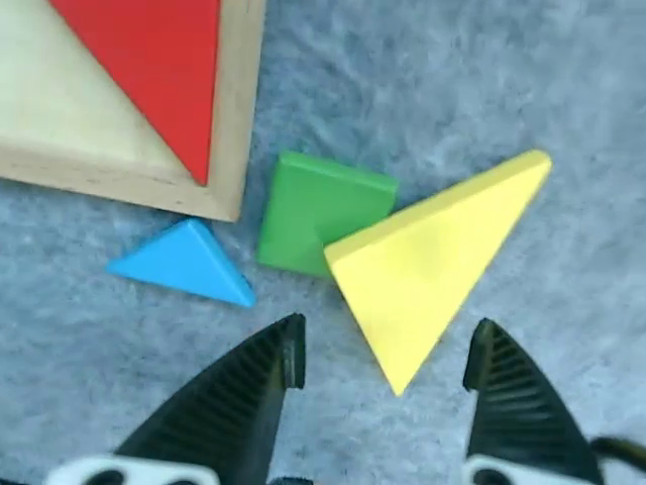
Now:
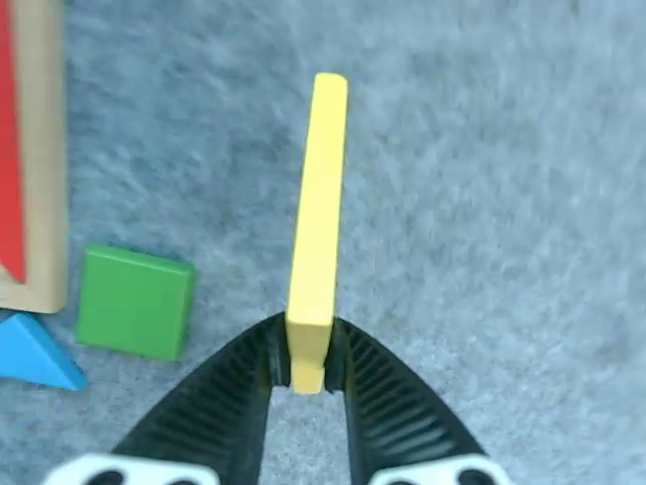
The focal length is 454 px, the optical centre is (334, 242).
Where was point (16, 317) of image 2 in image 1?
[190, 224]
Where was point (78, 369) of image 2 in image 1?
[247, 283]
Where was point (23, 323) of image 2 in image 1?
[197, 231]
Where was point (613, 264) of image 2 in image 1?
out of view
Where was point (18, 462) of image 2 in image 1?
[172, 372]
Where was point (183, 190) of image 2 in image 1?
[399, 80]
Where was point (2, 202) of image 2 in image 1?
[188, 84]
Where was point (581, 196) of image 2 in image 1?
out of view
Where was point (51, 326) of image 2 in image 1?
[222, 235]
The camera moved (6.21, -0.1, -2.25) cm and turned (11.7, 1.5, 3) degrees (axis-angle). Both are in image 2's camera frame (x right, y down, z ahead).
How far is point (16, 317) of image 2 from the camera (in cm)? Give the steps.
Match in image 1: (190, 224)
Lens distortion: small
With the camera's turn undone = (190, 224) rotated by (-11.7, -1.5, -3) degrees = (176, 326)
Parallax in x = 176 - 16 = 160 px
Pixels from centre = 176 - 334 = -158 px
Depth = (focal length × move right - pixels from centre × move ahead) / parallax = (454 × 6.21 - (-158) × (-2.25)) / 160 = (2819.34 - 355.5) / 160 = 2463.84 / 160 = 15.4 cm
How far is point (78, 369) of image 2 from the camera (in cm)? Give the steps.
Match in image 1: (247, 283)
Lens distortion: small
With the camera's turn undone = (247, 283) rotated by (-11.7, -1.5, -3) degrees = (236, 385)
Parallax in x = 236 - 78 = 158 px
Pixels from centre = 236 - 334 = -98 px
Depth = (focal length × move right - pixels from centre × move ahead) / parallax = (454 × 6.21 - (-98) × (-2.25)) / 158 = (2819.34 - 220.5) / 158 = 2598.84 / 158 = 16.4 cm
